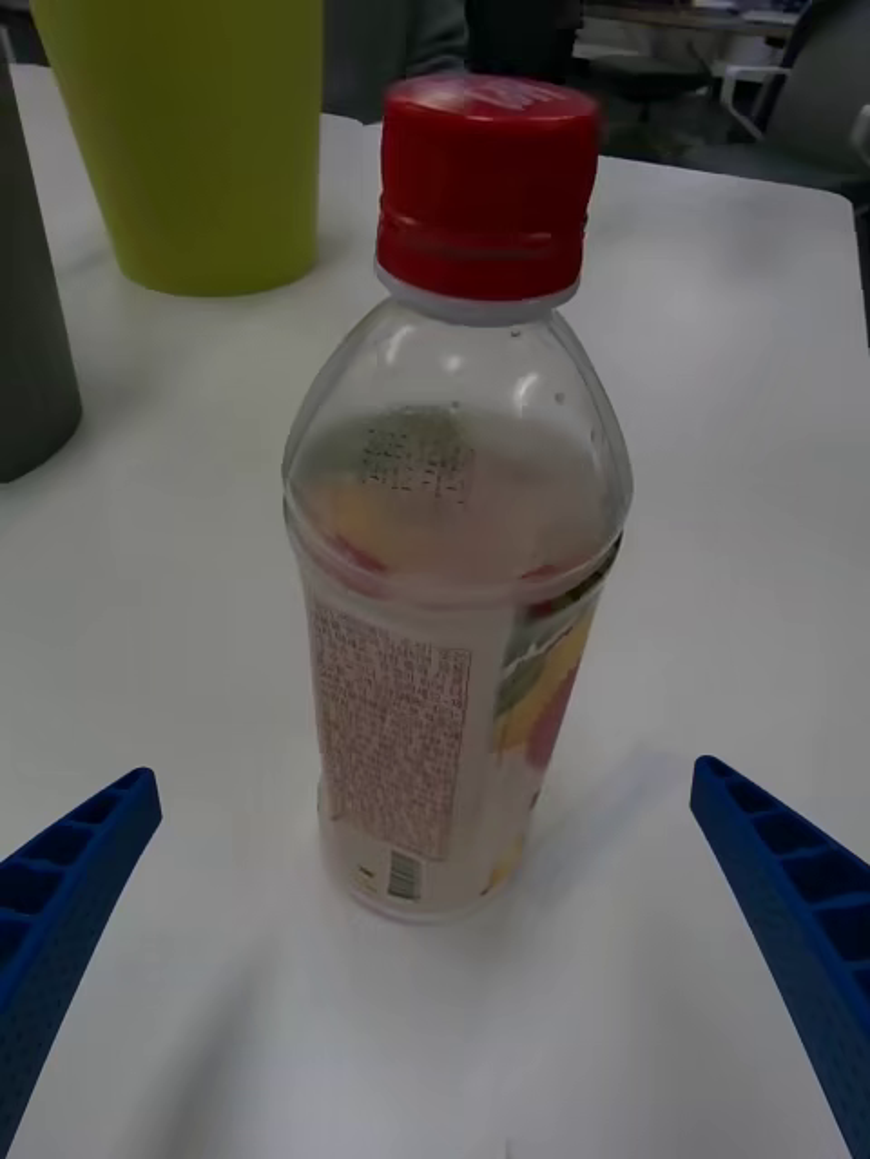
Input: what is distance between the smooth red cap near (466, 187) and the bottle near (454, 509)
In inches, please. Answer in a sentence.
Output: The smooth red cap near (466, 187) and the bottle near (454, 509) are 1.8 inches apart.
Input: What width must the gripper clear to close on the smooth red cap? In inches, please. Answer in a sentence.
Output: A grasp on the smooth red cap requires a jaw opening of about 1.2 inches.
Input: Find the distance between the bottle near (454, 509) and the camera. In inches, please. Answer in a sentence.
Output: From the look of it, the bottle near (454, 509) is 4.5 inches from the camera.
